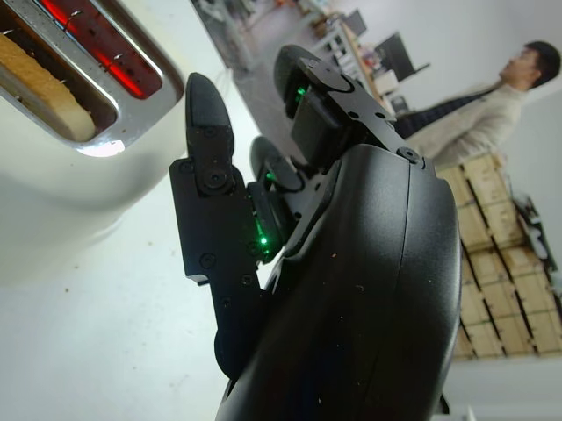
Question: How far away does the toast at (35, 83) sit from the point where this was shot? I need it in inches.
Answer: Approx. 3.8 in

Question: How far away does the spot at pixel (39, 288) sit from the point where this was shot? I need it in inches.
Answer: Approx. 7.6 in

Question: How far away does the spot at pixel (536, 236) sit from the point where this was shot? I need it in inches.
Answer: Approx. 89.0 in

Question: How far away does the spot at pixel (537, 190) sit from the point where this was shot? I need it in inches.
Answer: Approx. 94.3 in

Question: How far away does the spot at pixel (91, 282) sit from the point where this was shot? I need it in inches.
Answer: Approx. 8.7 in

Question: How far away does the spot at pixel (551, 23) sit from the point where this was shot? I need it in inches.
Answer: Approx. 87.5 in

